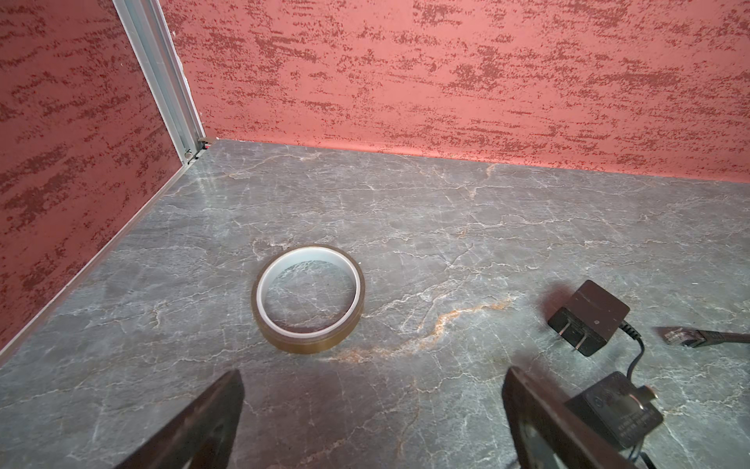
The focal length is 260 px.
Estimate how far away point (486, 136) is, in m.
0.430
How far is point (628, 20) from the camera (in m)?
0.328
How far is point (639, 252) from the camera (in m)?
0.303
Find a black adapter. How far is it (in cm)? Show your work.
Location: (587, 321)
Endpoints: (568, 341), (611, 293)
Apparent size = sqrt((611 - 568)^2 + (341 - 293)^2) = 64 px
Actual size: about 5.5 cm
Depth = focal length * actual size / apparent size = 260 * 5.5 / 64 = 22.3 cm
